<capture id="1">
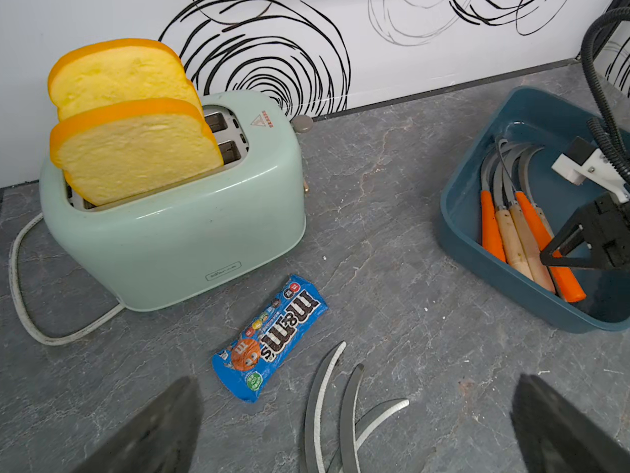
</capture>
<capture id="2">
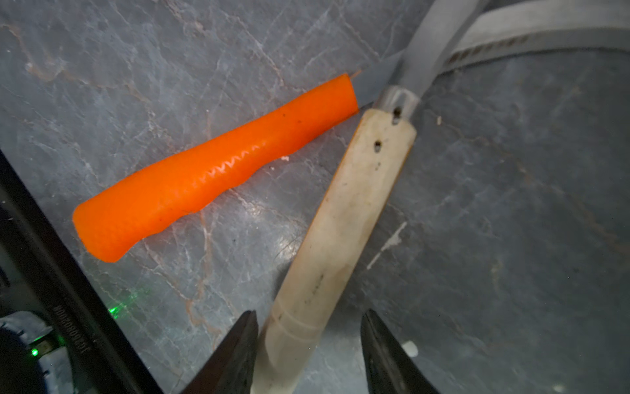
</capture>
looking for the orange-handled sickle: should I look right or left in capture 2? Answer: Left.
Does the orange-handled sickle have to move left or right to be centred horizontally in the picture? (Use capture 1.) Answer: Left.
